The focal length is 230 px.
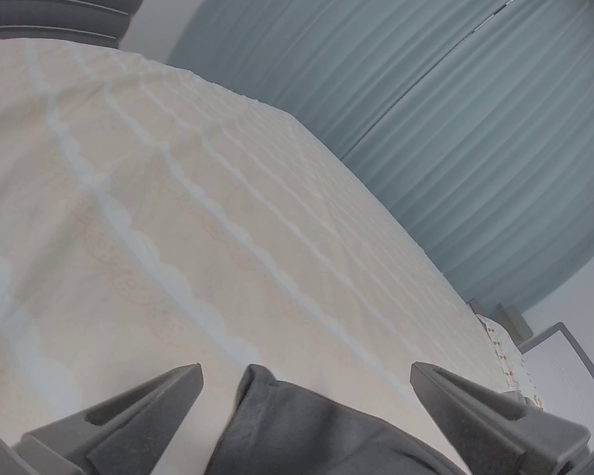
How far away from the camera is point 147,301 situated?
100mm

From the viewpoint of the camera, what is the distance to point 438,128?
1.111m

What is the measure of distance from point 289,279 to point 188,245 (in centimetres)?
8.6

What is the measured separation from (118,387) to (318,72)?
1606 millimetres

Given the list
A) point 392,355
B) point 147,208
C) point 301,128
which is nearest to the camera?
point 147,208

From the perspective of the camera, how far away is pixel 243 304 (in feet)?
0.463

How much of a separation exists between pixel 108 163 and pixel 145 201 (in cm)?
4.6

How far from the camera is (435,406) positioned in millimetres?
63

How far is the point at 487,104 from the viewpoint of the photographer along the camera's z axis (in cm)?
95.5

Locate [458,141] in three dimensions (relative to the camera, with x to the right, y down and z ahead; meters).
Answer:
(0.919, -0.575, 1.091)

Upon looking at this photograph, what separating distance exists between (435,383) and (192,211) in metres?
0.182

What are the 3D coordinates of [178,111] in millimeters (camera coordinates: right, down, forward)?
(-159, -171, 267)

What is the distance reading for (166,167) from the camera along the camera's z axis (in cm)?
17.9

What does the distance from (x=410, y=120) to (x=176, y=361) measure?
1469 millimetres

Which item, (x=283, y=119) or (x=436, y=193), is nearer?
(x=283, y=119)

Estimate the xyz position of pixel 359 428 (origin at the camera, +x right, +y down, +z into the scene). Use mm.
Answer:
(43, 131, 121)

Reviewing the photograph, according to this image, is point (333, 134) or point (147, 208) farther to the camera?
point (333, 134)

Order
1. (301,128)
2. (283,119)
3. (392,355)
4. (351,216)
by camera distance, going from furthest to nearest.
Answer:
(301,128)
(283,119)
(351,216)
(392,355)

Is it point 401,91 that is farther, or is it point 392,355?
point 401,91

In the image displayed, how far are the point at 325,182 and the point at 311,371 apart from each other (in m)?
0.423

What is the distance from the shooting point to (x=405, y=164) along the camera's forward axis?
1238 mm

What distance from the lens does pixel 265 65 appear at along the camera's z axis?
1323 mm

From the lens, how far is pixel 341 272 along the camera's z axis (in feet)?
0.850
